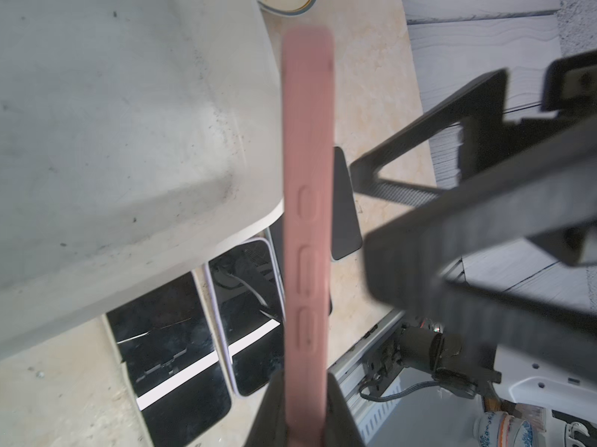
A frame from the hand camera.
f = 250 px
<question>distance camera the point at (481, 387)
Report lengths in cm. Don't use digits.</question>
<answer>thirty-one centimetres</answer>
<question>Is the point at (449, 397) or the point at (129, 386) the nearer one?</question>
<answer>the point at (129, 386)</answer>
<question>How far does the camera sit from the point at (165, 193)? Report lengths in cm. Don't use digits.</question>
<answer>twenty-three centimetres</answer>
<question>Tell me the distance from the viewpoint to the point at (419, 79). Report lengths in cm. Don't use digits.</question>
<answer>fifty-six centimetres</answer>
